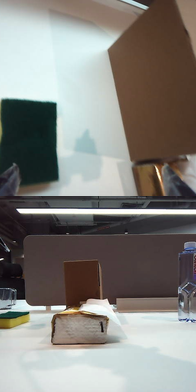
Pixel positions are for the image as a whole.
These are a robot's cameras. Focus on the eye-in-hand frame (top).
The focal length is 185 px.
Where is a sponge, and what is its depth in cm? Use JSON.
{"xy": [28, 139], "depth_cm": 23.3}
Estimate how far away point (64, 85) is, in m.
0.320
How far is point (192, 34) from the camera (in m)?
0.264
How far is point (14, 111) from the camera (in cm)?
23.3
